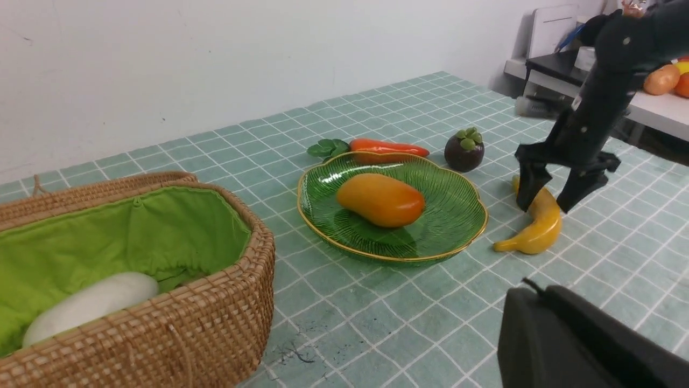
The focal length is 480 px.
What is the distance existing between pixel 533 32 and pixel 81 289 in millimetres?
1203

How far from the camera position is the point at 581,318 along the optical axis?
9.9 centimetres

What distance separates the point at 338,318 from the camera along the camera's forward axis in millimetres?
488

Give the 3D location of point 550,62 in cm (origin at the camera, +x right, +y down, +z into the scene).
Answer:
(51.6, -35.1, 124.8)

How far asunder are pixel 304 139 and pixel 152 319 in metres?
0.509

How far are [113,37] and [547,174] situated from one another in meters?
0.584

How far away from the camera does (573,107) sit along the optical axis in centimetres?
55.2

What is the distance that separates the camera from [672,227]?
65.8cm

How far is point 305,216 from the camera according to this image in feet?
1.992

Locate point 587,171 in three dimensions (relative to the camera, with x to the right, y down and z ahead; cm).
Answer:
(29.3, -3.5, 59.9)

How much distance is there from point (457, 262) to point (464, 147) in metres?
0.225

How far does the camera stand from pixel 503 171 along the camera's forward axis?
763 millimetres

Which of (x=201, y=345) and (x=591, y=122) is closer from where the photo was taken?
(x=201, y=345)

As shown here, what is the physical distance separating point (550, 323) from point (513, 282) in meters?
0.480

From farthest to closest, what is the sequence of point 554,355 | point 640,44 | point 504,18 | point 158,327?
point 504,18
point 640,44
point 158,327
point 554,355

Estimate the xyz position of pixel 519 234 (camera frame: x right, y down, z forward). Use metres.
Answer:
(0.210, 0.042, 0.597)

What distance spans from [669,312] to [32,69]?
0.785m

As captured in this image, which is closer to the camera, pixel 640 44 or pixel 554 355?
pixel 554 355

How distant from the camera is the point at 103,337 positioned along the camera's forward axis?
1.041ft

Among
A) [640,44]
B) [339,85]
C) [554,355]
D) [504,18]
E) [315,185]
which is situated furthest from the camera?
[504,18]

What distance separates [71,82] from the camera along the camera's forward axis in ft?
2.084

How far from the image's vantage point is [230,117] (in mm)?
816

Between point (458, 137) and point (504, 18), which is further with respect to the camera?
point (504, 18)
